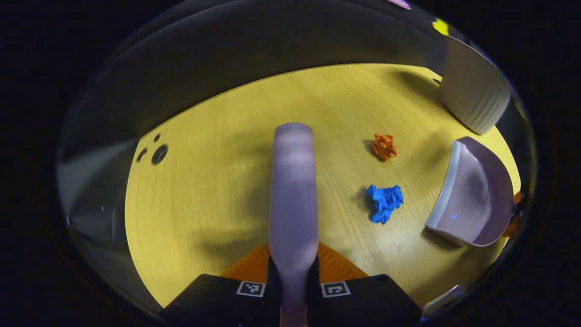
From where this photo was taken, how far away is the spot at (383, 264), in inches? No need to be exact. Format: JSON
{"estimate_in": 5}

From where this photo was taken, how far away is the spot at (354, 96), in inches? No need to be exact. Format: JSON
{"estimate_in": 11}

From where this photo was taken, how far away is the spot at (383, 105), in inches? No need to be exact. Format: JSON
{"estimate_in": 11}

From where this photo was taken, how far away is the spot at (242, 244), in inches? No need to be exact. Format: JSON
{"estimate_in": 7}

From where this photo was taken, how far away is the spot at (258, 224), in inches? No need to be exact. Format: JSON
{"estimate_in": 7}

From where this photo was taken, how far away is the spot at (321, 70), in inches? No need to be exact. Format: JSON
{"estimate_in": 14}

